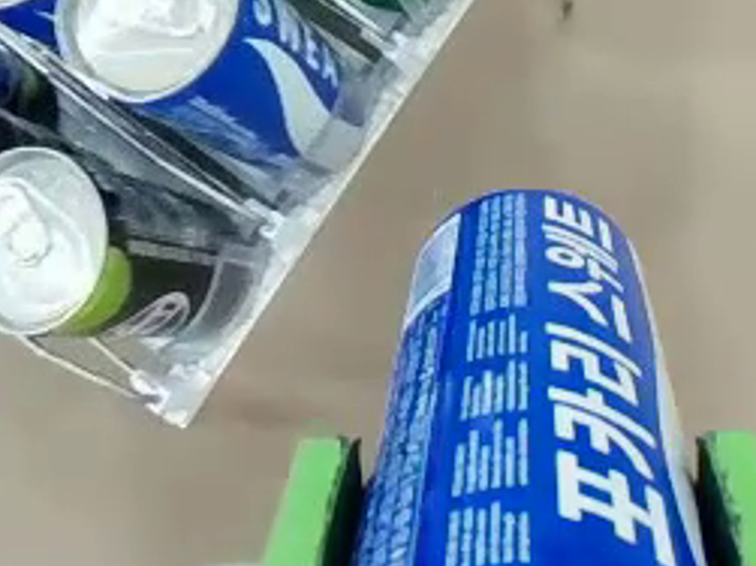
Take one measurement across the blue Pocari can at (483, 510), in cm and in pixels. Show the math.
Physical size ≈ 4.1 cm
Edge pixels: (366, 502), (697, 527)
Size in pixels = √((697 - 366)² + (527 - 502)²) = 332 px
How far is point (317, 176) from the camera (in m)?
0.380
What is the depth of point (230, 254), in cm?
36.0
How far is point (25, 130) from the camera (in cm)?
31.6
